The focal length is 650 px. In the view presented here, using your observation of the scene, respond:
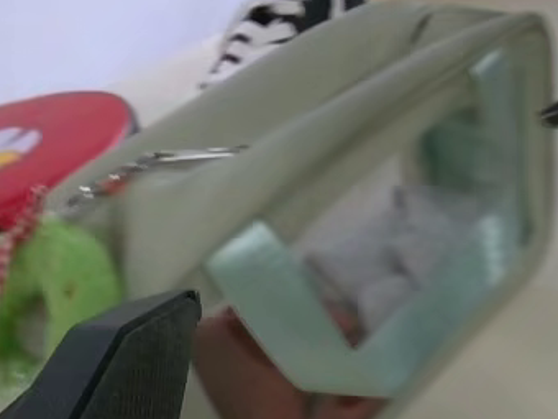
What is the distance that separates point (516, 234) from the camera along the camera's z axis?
317 millimetres

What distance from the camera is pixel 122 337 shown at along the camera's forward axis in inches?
3.06

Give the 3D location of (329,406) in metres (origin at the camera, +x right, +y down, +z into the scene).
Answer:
(0.021, 0.081, 0.261)

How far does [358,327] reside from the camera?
0.909 feet

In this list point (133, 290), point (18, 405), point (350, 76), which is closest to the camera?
point (18, 405)

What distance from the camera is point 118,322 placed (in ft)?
0.266

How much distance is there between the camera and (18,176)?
1.305 feet

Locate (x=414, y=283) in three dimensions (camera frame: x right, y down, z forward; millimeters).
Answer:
(60, 33, 283)

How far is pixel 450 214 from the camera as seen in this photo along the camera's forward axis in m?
0.292

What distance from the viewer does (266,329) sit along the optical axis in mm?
213

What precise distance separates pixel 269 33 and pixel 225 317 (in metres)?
0.322

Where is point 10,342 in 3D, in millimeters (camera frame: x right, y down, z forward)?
(-80, 41, 202)

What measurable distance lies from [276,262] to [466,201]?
0.120 meters

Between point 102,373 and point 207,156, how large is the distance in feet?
0.506

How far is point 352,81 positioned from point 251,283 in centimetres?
10.8

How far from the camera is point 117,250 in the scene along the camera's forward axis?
0.656ft

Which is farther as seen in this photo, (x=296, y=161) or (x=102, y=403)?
(x=296, y=161)

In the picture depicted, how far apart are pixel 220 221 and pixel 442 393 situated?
0.544 feet

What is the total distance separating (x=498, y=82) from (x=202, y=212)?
145 mm

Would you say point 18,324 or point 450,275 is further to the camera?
point 450,275

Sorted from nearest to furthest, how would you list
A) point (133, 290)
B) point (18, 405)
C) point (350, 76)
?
1. point (18, 405)
2. point (133, 290)
3. point (350, 76)

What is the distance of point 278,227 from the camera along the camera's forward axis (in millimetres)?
211

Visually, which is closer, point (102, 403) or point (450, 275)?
point (102, 403)
